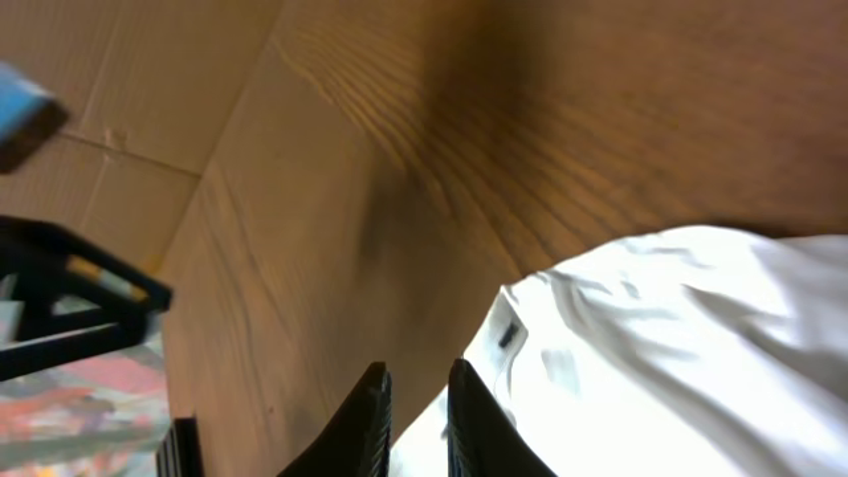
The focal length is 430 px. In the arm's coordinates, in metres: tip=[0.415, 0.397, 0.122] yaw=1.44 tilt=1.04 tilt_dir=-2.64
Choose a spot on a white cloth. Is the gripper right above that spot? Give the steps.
White cloth: pixel (667, 372)
Spot straight below the gripper: (622, 392)
Offset right in the image ~ 0.015 m
Offset up in the image ~ 0.007 m
Image right, in the arm's axes = (cos(yaw), sin(yaw)) = (cos(1.44), sin(1.44)) = (0.130, 0.991)
Image up, in the arm's axes = (-sin(yaw), cos(yaw)) = (-0.991, 0.130)
Move = offset right * image right + offset up * image up = 0.015 * (0.130, 0.991) + 0.007 * (-0.991, 0.130) = (-0.005, 0.016) m
New position = tip + move = (0.415, 0.397) + (-0.005, 0.016) = (0.410, 0.413) m
Length of the move = sqrt((-0.005)**2 + 0.016**2) = 0.017 m
Lined up (within 0.02 m)? 0.017 < 0.02, so yes
